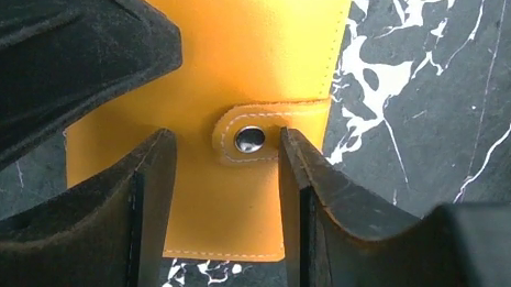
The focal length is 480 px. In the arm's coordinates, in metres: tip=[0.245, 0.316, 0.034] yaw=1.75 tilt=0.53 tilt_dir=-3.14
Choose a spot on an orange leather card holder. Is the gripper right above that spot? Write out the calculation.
Orange leather card holder: at (256, 11)
Going straight down, the gripper lands at: (224, 139)
Gap right in the image ≈ 0.011 m
Gap up in the image ≈ 0.040 m
Image right, in the arm's axes = (cos(yaw), sin(yaw)) = (cos(1.75), sin(1.75)) = (-0.178, 0.984)
Image up, in the arm's axes = (-sin(yaw), cos(yaw)) = (-0.984, -0.178)
Move = gap right × image right + gap up × image up = 0.011 × (-0.178, 0.984) + 0.040 × (-0.984, -0.178) = (-0.041, 0.004) m
Goal = tip + move = (0.245, 0.316) + (-0.041, 0.004) = (0.204, 0.320) m
Length of the move = √((-0.041)² + 0.004²) = 0.041 m
Lined up (within 0.02 m)? 0.041 ≥ 0.02, so no
